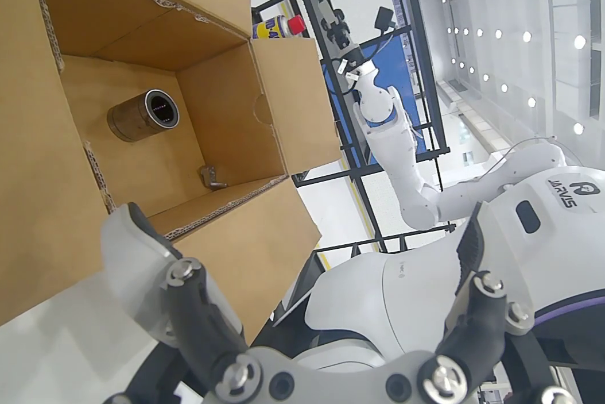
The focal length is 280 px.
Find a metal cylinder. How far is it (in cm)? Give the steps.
Location: (144, 112)
Opposite edges: (112, 131), (175, 103)
Span in the image = sqrt((175 - 112)**2 + (131 - 103)**2) = 69 px
Real span ~ 8.6 cm
Depth = focal length * real span / span in the image = 280 * 8.6 / 69 = 34.9 cm
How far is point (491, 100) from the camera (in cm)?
572.0
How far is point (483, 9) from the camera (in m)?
5.213
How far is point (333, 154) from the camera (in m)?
0.539
